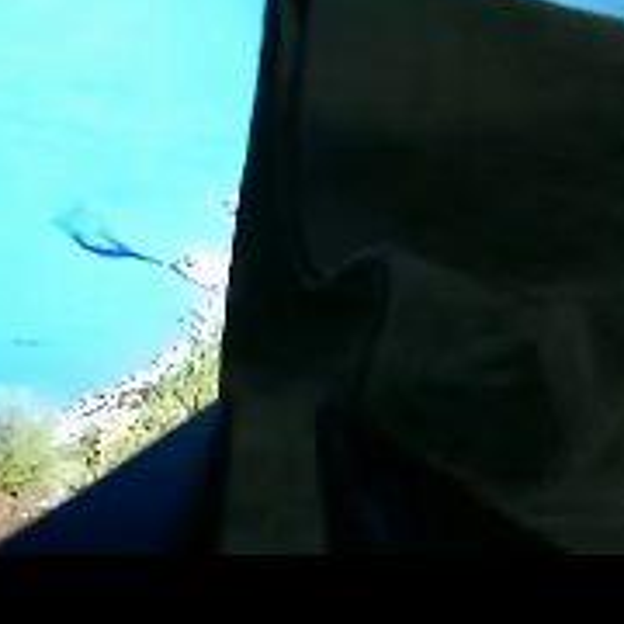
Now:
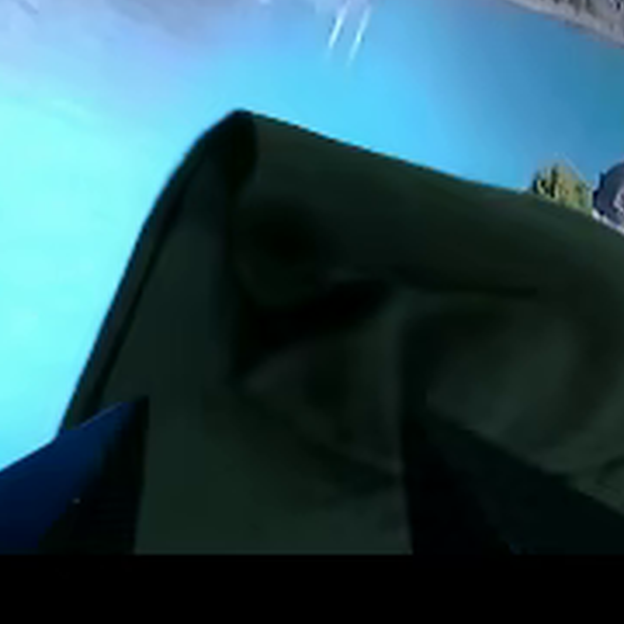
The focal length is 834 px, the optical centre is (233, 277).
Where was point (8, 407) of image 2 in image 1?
[60, 330]
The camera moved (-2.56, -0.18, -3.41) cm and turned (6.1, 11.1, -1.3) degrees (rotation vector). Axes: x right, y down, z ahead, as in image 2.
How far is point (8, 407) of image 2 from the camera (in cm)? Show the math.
In image 1: (60, 330)
Lens distortion: small
Without the rotation = (60, 330) rotated by (-6.1, -11.1, 1.3) degrees = (-124, 420)
Parallax in x = -124 − 8 = -132 px
Pixels from centre = -124 − 233 = -357 px
Depth = (focal length × move right − pixels from centre × move ahead) / parallax = (834 × (-2.56) − (-357) × (-3.41)) / (-132) = (-2135.04 − 1217.37) / (-132) = -3352.41 / (-132) = 25.4 cm
